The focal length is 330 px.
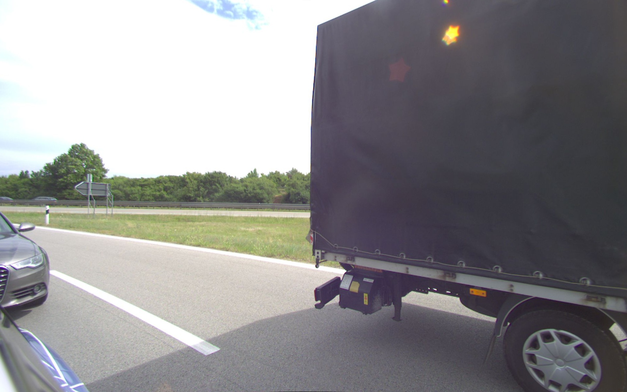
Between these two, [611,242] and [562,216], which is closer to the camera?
[611,242]

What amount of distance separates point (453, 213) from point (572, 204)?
0.71 metres

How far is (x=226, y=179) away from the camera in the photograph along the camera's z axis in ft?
219

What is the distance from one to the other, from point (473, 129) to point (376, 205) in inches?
38.1

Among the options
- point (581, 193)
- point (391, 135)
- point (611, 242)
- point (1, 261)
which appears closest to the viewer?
point (611, 242)

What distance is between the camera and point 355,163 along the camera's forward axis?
3.06 meters

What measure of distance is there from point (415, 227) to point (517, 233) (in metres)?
0.72

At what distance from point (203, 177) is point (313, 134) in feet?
212

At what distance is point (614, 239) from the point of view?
6.23 feet

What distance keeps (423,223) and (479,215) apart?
42cm

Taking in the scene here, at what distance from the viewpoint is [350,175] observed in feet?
9.91

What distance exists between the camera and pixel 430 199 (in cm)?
255

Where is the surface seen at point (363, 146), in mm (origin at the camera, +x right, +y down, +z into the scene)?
(506, -430, 2988)

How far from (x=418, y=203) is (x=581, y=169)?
40.5 inches

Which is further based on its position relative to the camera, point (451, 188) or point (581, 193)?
point (451, 188)

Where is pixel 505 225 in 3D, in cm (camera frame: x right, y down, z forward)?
(133, 20, 221)

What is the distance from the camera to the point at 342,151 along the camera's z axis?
319 cm

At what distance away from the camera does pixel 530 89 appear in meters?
2.20

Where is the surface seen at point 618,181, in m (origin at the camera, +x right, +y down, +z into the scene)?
(1.79, -0.07, 1.88)

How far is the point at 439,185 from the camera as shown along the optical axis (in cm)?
250

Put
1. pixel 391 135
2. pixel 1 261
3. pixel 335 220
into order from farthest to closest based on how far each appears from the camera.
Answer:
pixel 1 261, pixel 335 220, pixel 391 135

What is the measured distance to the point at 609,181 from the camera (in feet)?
6.23
